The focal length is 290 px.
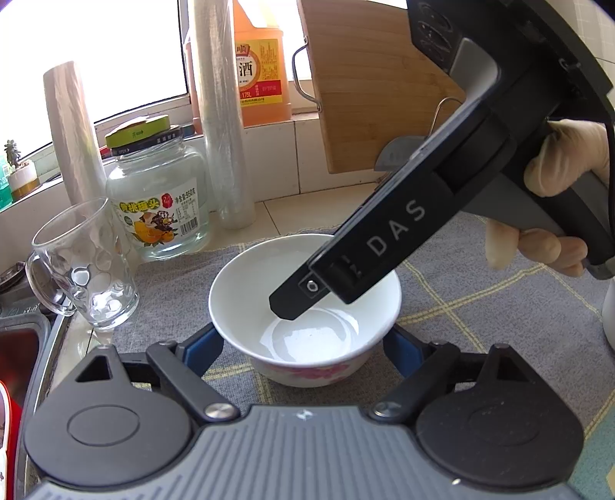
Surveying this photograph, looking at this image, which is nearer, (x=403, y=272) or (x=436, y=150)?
(x=436, y=150)

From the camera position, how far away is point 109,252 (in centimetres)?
19.2

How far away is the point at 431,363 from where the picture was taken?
0.082 metres

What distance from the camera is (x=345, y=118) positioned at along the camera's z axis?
303 mm

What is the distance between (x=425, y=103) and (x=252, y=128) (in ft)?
0.788

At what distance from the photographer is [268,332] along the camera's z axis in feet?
0.566

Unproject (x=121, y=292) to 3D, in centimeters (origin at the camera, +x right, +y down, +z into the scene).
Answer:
(-15.8, 3.0, 21.1)

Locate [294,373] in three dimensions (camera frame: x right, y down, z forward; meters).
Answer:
(-0.004, 0.051, 0.120)

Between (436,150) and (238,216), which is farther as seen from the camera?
(238,216)

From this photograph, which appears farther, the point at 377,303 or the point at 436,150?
the point at 377,303

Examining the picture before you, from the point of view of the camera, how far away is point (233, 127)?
284mm

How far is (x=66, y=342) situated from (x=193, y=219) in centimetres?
18.5

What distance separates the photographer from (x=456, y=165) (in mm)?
68

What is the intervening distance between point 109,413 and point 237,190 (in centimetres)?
29.8

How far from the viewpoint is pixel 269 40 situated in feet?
0.964

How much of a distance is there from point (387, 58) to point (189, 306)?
0.376 m

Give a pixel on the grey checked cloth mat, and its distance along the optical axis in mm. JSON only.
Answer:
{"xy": [481, 292], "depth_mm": 214}

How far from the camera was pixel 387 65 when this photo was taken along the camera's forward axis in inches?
11.90
